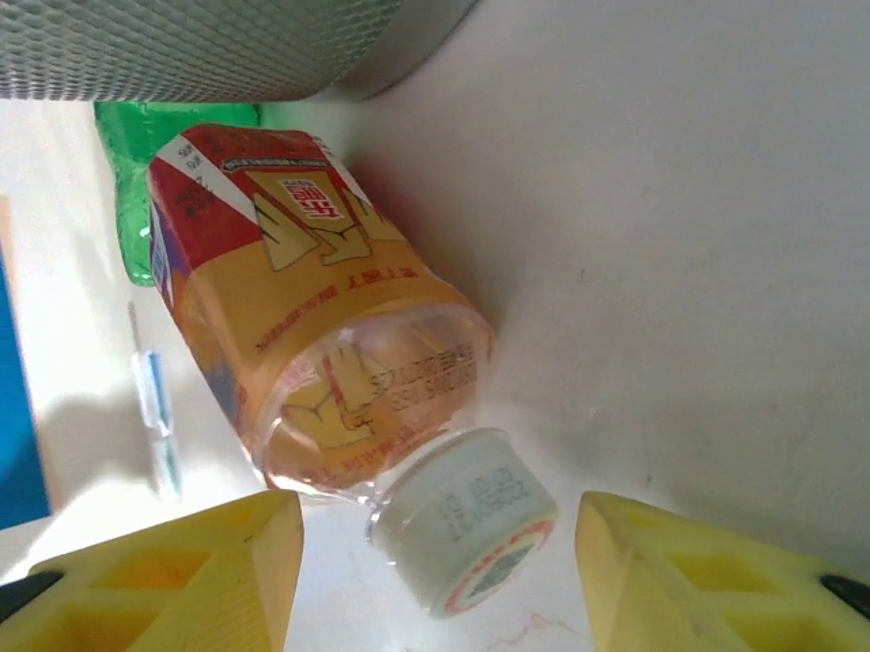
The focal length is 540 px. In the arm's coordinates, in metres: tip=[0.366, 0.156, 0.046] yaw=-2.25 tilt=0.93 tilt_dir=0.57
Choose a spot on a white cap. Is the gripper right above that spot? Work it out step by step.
White cap: pixel (464, 519)
Where the gripper would land: (440, 516)
Offset right in the image: about 0.010 m
Offset up in the image: about 0.005 m
Image right, in the arm's axes = (cos(yaw), sin(yaw)) = (cos(-2.25), sin(-2.25)) = (-0.628, -0.778)
Image up, in the arm's axes = (-sin(yaw), cos(yaw)) = (0.778, -0.628)
Move = offset right * image right + offset up * image up = 0.010 * (-0.628, -0.778) + 0.005 * (0.778, -0.628) = (-0.002, -0.011) m
New position = tip + move = (0.366, 0.156) + (-0.002, -0.011) = (0.364, 0.145) m
Distance to move = sqrt((-0.002)^2 + (-0.011)^2) = 0.011 m
Lined up (within 0.02 m)? 0.011 < 0.02, so yes
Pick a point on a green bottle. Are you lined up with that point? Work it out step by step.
Green bottle: pixel (133, 129)
Where the gripper would land: (440, 516)
Offset right in the image: about -0.158 m
Offset up in the image: about 0.082 m
Image right, in the arm's axes = (cos(yaw), sin(yaw)) = (cos(-2.25), sin(-2.25)) = (-0.628, -0.778)
Image up, in the arm's axes = (-sin(yaw), cos(yaw)) = (0.778, -0.628)
Move = offset right * image right + offset up * image up = -0.158 * (-0.628, -0.778) + 0.082 * (0.778, -0.628) = (0.163, 0.071) m
New position = tip + move = (0.366, 0.156) + (0.163, 0.071) = (0.529, 0.227) m
Distance to move = sqrt(0.163^2 + 0.071^2) = 0.178 m
Lined up (within 0.02 m)? 0.178 >= 0.02, so no
